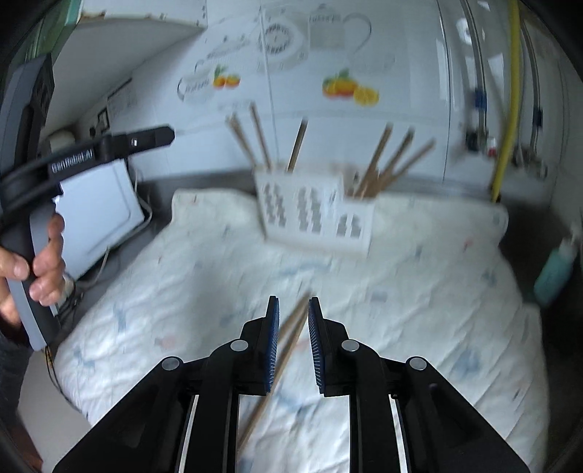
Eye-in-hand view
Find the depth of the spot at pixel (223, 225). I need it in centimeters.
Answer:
Maybe 49.0 centimeters.
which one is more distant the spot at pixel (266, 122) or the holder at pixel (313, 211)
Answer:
It would be the spot at pixel (266, 122).
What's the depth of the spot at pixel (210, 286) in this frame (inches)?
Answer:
Somewhere near 13.3 inches.
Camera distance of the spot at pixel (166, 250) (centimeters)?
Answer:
Its depth is about 43.4 centimeters.
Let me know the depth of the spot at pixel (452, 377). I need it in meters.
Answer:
The camera is 0.171 meters from the spot at pixel (452, 377).
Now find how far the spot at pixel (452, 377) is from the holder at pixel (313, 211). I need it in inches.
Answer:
11.7 inches or so.
